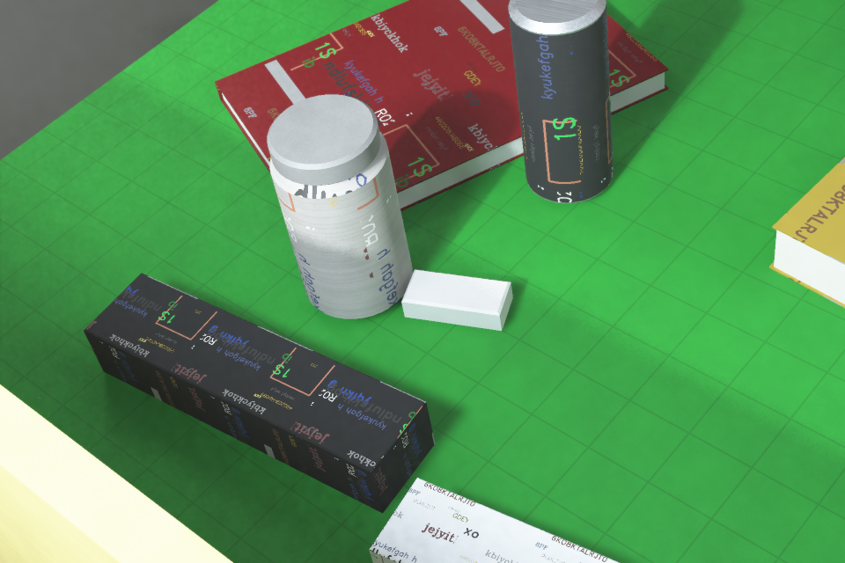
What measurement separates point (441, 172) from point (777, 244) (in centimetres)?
20.6

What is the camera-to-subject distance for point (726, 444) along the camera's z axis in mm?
679

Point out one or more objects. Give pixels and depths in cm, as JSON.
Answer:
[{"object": "can", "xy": [563, 96], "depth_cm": 74.4}, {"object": "jar", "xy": [340, 205], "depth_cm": 69.8}]

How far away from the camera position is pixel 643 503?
0.663 metres

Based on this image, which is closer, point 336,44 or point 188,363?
point 188,363

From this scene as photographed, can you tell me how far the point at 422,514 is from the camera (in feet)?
2.075

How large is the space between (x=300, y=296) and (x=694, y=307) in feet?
0.743

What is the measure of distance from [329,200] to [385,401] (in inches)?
4.24

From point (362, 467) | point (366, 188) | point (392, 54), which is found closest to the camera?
point (362, 467)

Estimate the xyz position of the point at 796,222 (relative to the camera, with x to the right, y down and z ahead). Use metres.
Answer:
(0.203, -0.032, 0.730)

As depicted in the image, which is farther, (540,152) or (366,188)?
(540,152)

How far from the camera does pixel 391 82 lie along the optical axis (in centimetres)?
88.5

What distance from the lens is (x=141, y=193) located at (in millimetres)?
869

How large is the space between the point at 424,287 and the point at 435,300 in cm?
1.2

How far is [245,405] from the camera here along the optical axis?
690 mm

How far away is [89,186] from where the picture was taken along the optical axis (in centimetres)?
88.1

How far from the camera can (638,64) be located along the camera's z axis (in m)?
0.863

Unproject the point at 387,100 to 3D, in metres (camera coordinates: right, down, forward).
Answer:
(-0.023, -0.117, 0.873)
